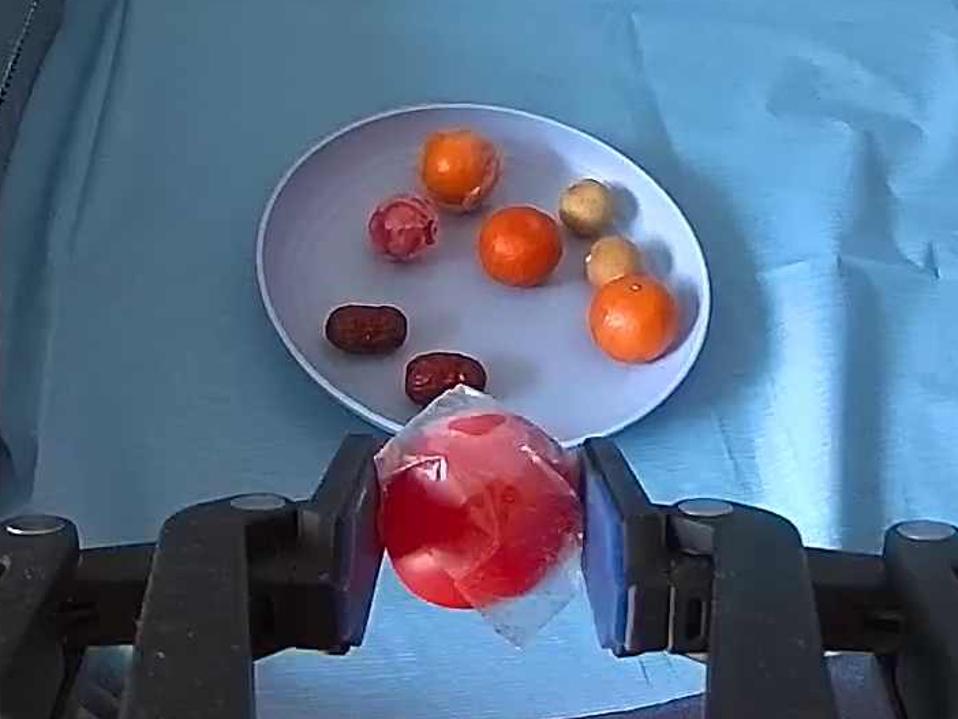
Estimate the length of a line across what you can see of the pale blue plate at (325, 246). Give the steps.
Actual size: about 20.2 cm
Edges: (256, 254), (708, 286)
Size in the image = sqrt((708 - 256)^2 + (286 - 254)^2) = 453 px
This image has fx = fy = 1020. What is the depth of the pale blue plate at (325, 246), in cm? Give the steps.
Depth = focal length * actual size / size in the image = 1020 * 20.2 / 453 = 45.5 cm
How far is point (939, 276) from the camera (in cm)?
50.5
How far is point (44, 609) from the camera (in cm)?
7.9
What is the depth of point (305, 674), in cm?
33.7
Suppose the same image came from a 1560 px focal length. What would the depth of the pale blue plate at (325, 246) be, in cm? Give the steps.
Depth = focal length * actual size / size in the image = 1560 * 20.2 / 453 = 69.6 cm
